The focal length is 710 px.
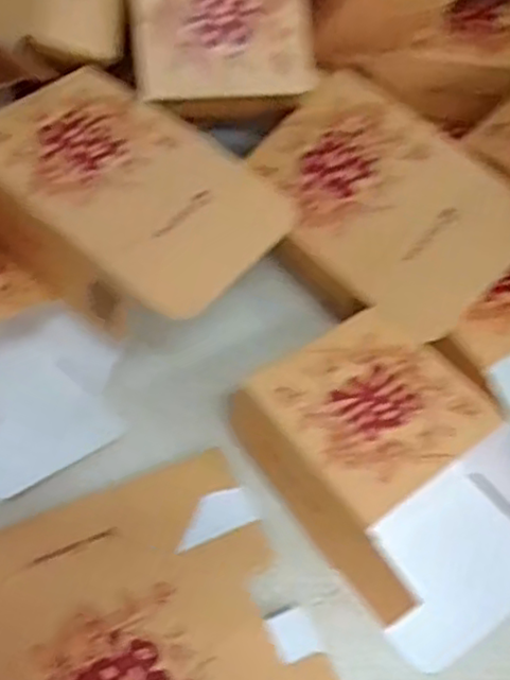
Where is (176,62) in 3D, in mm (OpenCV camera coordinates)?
(-46, -161, 435)

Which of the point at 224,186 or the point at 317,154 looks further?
the point at 317,154

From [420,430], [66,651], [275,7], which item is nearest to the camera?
[66,651]

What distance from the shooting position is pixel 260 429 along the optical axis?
0.37m

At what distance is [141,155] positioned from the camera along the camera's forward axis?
406mm

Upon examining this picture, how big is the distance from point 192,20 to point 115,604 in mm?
330

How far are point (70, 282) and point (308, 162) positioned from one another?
164mm

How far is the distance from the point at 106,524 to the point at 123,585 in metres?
0.04

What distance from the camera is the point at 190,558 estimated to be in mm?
360

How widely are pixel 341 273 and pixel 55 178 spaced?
0.17 meters

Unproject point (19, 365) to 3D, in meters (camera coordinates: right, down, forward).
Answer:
(-0.135, 0.015, 0.408)

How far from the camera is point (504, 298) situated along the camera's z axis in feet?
1.36

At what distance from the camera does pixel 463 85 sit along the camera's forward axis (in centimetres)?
49.1

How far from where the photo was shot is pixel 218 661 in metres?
0.33

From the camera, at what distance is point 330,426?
0.36 m

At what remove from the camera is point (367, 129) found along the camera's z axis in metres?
0.45

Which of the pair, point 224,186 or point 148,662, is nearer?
point 148,662

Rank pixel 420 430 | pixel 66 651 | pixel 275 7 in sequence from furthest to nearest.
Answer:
pixel 275 7
pixel 420 430
pixel 66 651

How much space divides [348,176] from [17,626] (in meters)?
0.31

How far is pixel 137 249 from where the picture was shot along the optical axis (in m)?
0.38

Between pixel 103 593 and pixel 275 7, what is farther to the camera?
pixel 275 7

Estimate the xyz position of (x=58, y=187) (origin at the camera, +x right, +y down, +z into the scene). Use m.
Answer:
(-0.103, -0.080, 0.382)

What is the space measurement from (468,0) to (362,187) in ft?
0.57
